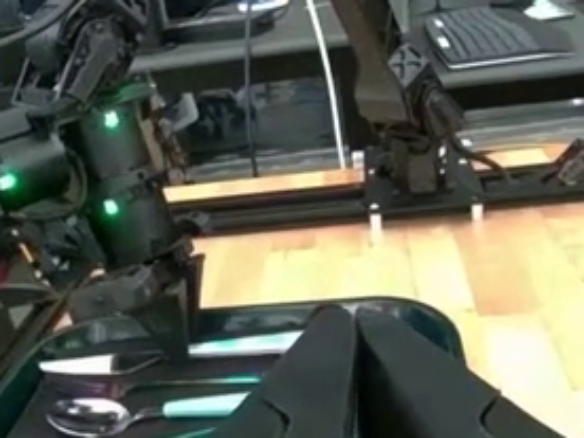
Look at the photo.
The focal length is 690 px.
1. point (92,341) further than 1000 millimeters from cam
no
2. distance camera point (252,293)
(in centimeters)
about 65.7 centimeters
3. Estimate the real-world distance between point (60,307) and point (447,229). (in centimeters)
about 39.8 centimeters
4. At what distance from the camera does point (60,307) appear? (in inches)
about 26.0 inches
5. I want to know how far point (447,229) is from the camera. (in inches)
about 28.2 inches
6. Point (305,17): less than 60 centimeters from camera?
no
